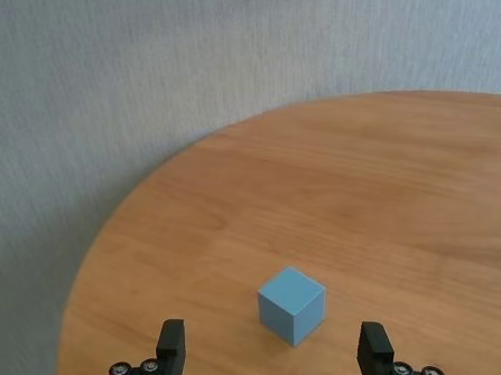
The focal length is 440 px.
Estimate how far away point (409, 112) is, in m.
0.503
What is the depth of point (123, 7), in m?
0.389
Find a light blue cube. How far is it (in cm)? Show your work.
Position in the image: (290, 299)
Endpoints: (266, 284), (319, 324)
Size in the image = √((319 − 266)² + (324 − 284)²) = 66 px
Actual size ≈ 4.3 cm
Depth = focal length × actual size / size in the image = 440 × 4.3 / 66 = 28.7 cm
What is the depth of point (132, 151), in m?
0.463
